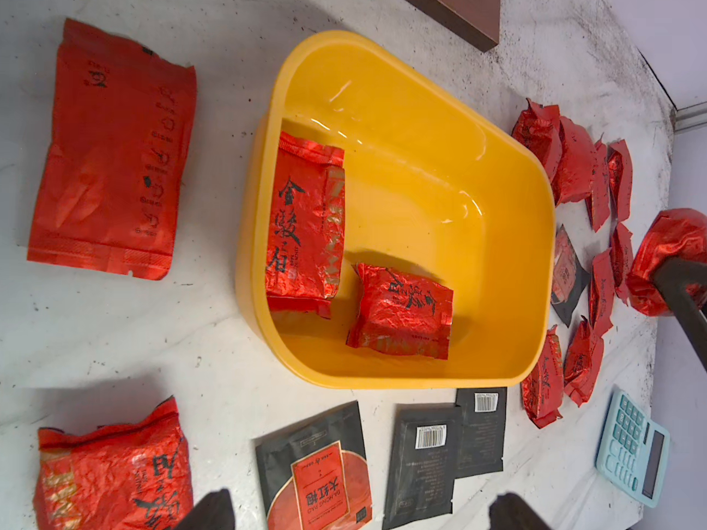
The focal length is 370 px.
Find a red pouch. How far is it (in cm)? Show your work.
Position in the image: (122, 111)
Edge pixels: (97, 269), (132, 41)
Span in the image = √((132 - 97)² + (269 - 41)²) = 231 px
Actual span ≈ 10.3 cm
Distance from the camera = focal length × actual span / span in the image = 370 × 10.3 / 231 = 16.5 cm
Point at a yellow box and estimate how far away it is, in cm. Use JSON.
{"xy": [449, 198], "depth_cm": 31.5}
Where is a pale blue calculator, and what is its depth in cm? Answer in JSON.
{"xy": [635, 440], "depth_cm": 55.8}
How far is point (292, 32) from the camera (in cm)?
22.9
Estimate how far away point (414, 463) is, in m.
0.297
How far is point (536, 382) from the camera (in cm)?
38.5
